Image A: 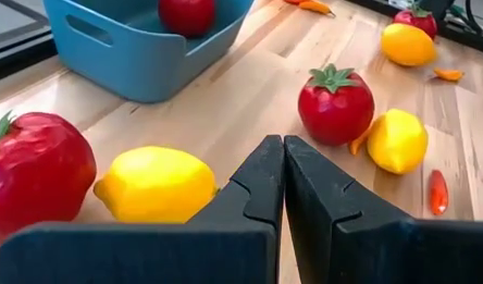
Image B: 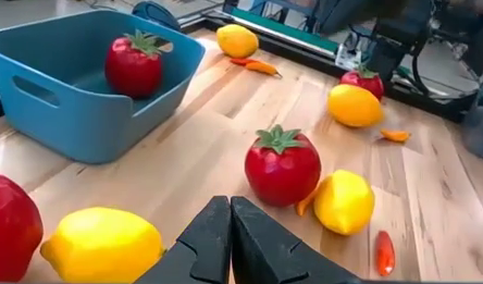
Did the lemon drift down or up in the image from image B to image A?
up
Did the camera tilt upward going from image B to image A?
no
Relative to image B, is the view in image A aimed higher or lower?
lower
